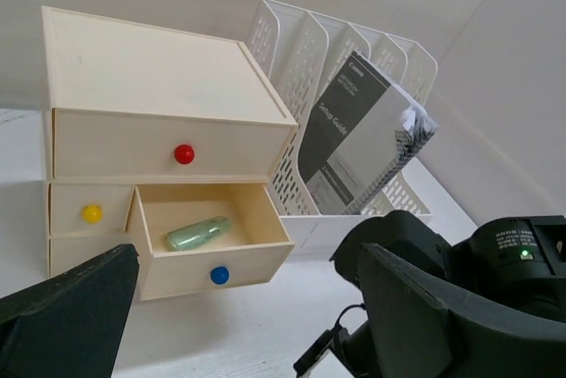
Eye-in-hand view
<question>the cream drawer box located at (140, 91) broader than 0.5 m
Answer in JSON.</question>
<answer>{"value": false}</answer>
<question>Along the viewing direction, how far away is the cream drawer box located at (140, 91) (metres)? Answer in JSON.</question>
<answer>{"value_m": 0.352}</answer>
